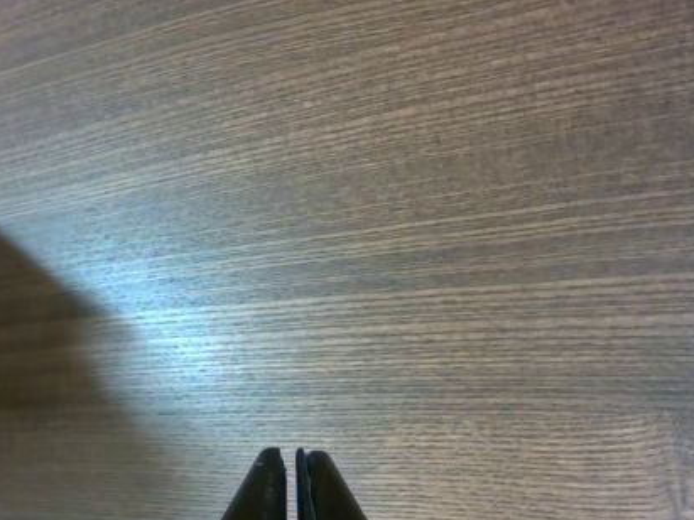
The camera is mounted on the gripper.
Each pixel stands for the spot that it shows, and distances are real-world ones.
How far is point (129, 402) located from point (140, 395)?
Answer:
0.7cm
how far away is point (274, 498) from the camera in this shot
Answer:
7.1cm
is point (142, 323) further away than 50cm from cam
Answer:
no
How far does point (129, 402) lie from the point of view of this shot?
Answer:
23.3cm
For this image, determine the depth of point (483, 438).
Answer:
19.6cm
